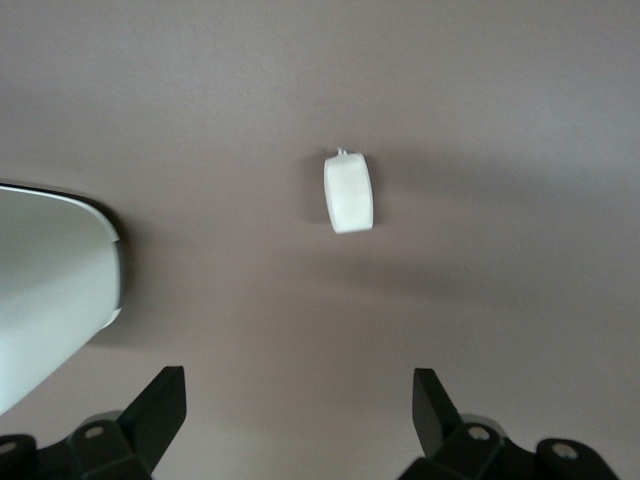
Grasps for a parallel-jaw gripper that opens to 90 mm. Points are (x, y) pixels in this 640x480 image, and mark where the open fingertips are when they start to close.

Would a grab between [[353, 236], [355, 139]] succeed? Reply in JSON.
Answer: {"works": true}

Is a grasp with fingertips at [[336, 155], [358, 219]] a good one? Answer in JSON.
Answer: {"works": false, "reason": "too_narrow"}

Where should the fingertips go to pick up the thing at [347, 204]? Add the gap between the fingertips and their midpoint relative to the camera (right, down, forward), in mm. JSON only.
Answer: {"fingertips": [[314, 193], [381, 182]], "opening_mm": 60, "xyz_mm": [22, -50, 344]}

